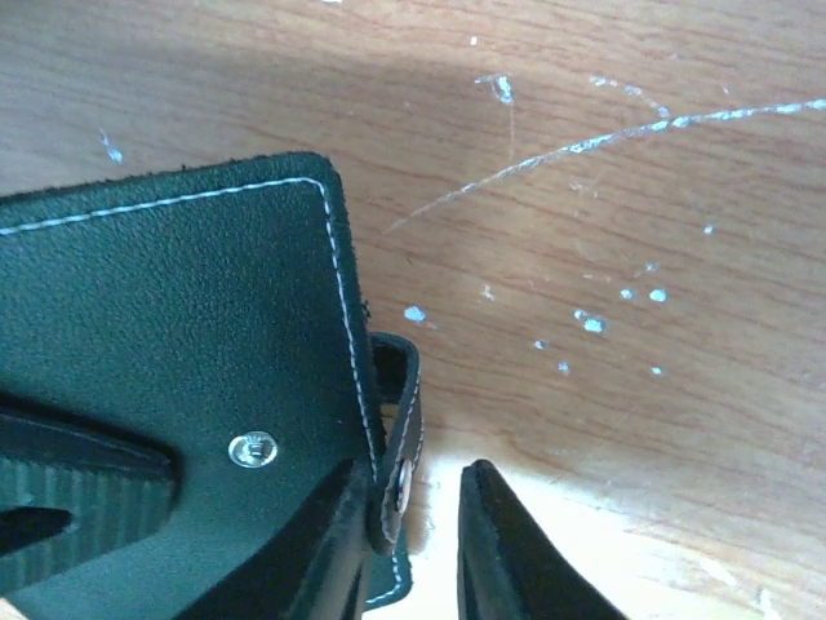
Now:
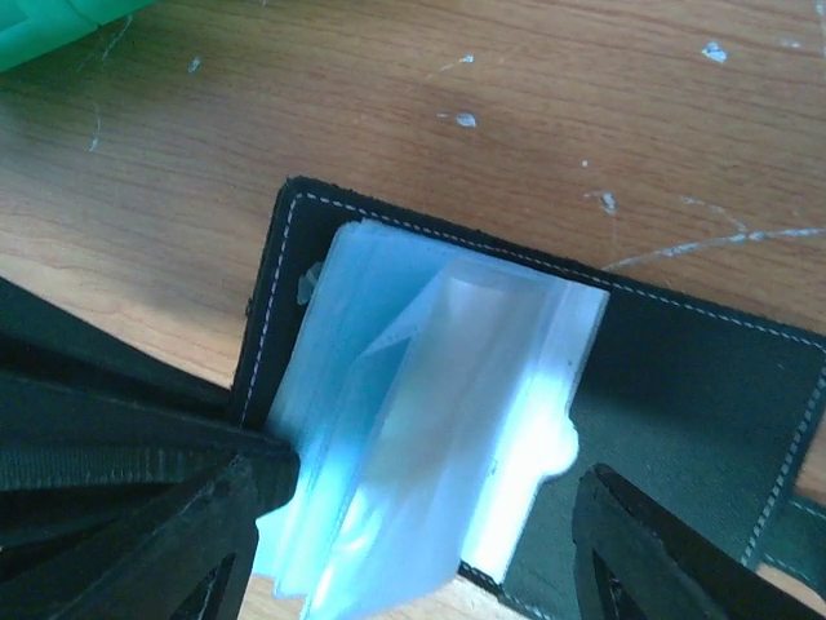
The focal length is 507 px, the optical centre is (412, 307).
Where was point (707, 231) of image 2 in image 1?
[623, 119]
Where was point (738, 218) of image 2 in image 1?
[659, 101]
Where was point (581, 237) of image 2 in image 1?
[472, 134]
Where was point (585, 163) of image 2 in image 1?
[474, 40]
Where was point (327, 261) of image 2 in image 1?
moved
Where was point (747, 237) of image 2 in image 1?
[671, 123]
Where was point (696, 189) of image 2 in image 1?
[608, 66]
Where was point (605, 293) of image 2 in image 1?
moved
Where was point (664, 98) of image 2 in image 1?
out of view
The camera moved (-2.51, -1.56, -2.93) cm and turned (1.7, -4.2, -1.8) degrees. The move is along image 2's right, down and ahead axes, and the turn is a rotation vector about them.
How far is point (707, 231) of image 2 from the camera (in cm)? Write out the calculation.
Match in image 1: (623, 119)
Lens distortion: small
Corrected for the turn = (623, 119) rotated by (-1.7, 4.2, 1.8) degrees = (671, 137)
Parallax in y = 137 - 231 = -94 px
Pixels from centre = 137 - 307 = -170 px
Depth = (focal length * move down - pixels from centre * move ahead) / parallax = (507 * (-1.56) - (-170) * (-2.93)) / (-94) = (-790.92 - 498.1) / (-94) = -1289.02 / (-94) = 13.7 cm
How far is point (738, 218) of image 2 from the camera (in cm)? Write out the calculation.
Match in image 1: (659, 101)
Lens distortion: small
Corrected for the turn = (659, 101) rotated by (-1.7, 4.2, 1.8) degrees = (710, 119)
Parallax in y = 119 - 218 = -99 px
Pixels from centre = 119 - 307 = -188 px
Depth = (focal length * move down - pixels from centre * move ahead) / parallax = (507 * (-1.56) - (-188) * (-2.93)) / (-99) = (-790.92 - 550.84) / (-99) = -1341.76 / (-99) = 13.6 cm
